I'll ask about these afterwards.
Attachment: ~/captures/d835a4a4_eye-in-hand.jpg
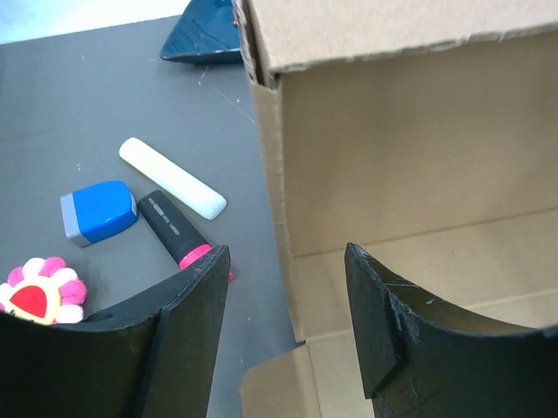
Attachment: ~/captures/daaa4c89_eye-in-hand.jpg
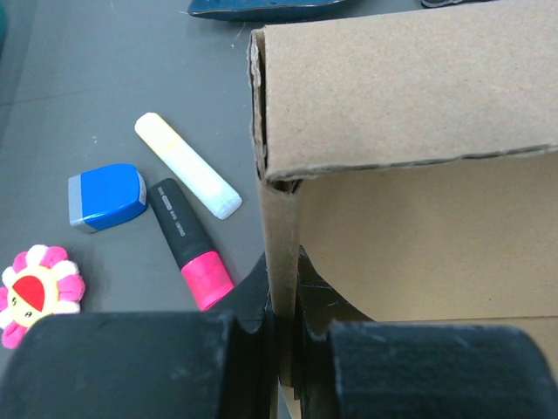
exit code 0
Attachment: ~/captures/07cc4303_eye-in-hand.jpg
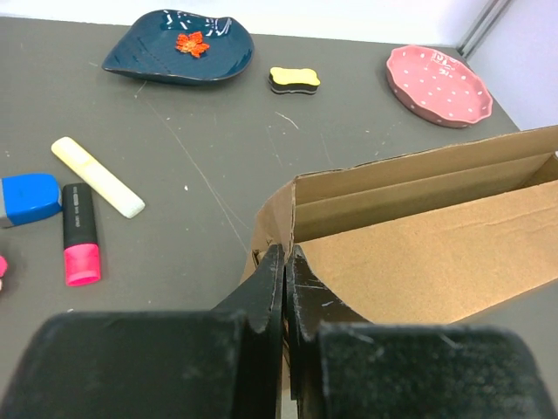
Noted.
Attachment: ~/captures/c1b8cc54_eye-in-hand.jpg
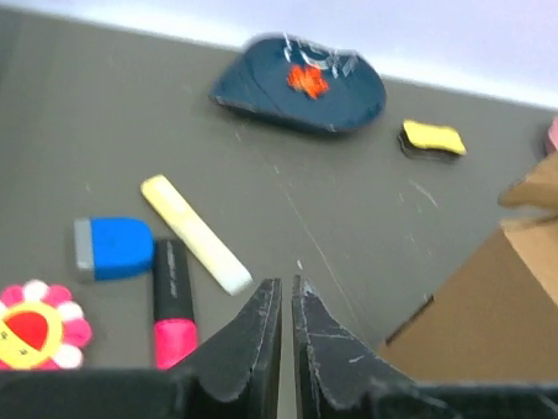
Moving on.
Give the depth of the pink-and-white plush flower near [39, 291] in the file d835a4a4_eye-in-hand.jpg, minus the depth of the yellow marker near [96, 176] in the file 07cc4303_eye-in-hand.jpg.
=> -4.4 inches
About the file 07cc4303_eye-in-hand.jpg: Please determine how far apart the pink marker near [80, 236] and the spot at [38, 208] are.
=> 1.9 inches
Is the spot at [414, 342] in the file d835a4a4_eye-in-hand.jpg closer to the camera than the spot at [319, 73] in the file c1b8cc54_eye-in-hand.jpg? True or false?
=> True
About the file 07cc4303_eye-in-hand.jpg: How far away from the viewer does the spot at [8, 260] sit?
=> 11.6 inches
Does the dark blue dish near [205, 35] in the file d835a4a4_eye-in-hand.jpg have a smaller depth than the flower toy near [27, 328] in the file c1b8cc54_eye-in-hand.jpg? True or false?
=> False
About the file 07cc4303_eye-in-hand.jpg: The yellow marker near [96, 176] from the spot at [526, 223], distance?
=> 14.5 inches
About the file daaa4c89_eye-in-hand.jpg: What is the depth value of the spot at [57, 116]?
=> 12.3 inches
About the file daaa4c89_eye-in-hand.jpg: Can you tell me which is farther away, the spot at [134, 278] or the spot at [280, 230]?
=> The spot at [134, 278]
